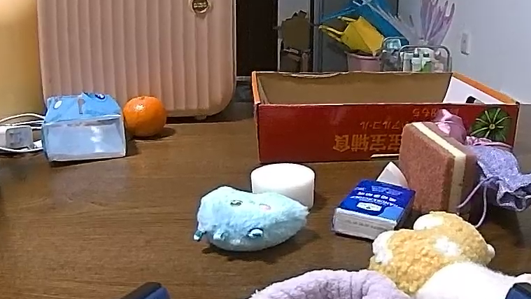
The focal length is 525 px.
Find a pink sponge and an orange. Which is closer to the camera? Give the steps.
Pink sponge: pixel (435, 168), depth ≈ 45.0 cm
Orange: pixel (144, 115), depth ≈ 67.0 cm
Compare the depths: 45.0 < 67.0
Answer: pink sponge
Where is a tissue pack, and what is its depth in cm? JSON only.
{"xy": [83, 128], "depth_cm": 57.3}
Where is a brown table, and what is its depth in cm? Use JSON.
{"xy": [96, 222], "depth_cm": 43.8}
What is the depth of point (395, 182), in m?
0.49
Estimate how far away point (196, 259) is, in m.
0.39
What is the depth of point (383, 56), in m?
2.65
